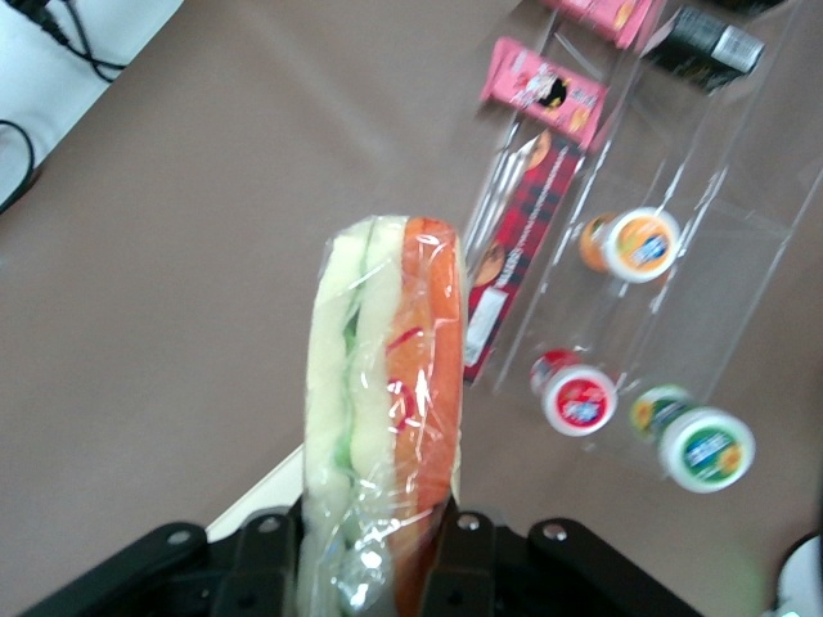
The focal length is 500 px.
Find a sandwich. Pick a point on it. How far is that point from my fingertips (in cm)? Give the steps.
Where the fingertips would meet: pixel (386, 479), depth ≈ 15.5 cm
Sandwich: pixel (382, 423), depth ≈ 12.7 cm
Ahead = object depth - fingertip depth = 12.7 - 15.5 = -2.8 cm
Right of the fingertips ≈ 0.1 cm
Down from the fingertips ≈ -2.4 cm
Straight-line distance = √(ahead² + right² + down²) = √((-2.8)² + 0.1² + (-2.4)²) = 3.7 cm
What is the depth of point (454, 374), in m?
0.137
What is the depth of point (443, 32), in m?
0.523
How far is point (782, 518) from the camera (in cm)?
59.1
